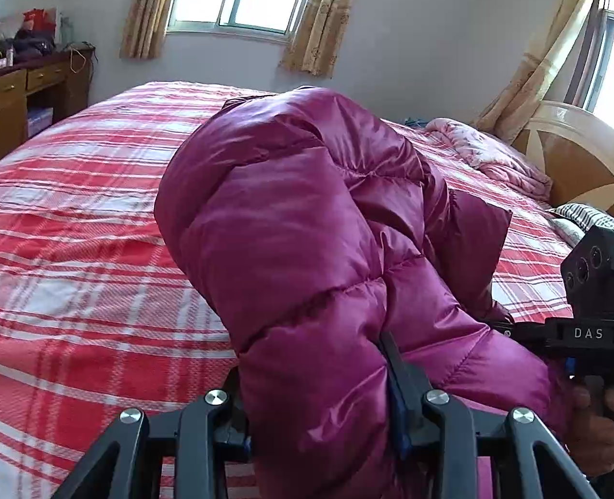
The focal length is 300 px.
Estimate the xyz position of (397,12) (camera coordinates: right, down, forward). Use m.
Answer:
(0.650, -1.810, 1.635)

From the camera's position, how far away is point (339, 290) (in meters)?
0.094

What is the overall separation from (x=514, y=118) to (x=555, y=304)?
140.8 centimetres

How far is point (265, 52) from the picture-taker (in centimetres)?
181.0

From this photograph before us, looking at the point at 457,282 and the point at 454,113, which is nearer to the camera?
the point at 457,282

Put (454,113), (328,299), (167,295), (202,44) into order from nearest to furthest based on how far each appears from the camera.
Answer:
(328,299), (167,295), (202,44), (454,113)

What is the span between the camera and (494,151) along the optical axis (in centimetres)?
101.9

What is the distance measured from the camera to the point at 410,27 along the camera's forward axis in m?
1.708

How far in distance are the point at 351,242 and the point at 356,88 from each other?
230.2 centimetres

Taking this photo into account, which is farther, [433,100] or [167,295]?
[433,100]

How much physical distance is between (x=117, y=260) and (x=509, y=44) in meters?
2.301

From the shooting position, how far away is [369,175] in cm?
14.8

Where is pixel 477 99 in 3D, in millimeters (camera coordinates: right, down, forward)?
(1201, -1095, 1666)

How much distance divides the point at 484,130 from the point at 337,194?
5.886ft

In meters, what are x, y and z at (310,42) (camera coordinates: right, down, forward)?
(0.004, -1.435, 1.685)

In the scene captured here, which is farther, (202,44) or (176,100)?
(202,44)

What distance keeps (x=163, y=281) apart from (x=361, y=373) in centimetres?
19.9

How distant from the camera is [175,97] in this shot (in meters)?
0.849

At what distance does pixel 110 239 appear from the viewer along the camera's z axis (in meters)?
0.244

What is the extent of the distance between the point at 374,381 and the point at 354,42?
7.699 feet

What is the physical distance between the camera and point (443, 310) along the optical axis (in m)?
0.124

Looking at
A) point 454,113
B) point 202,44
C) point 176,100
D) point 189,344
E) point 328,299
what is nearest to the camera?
point 328,299

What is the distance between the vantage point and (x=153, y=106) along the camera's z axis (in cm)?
71.0
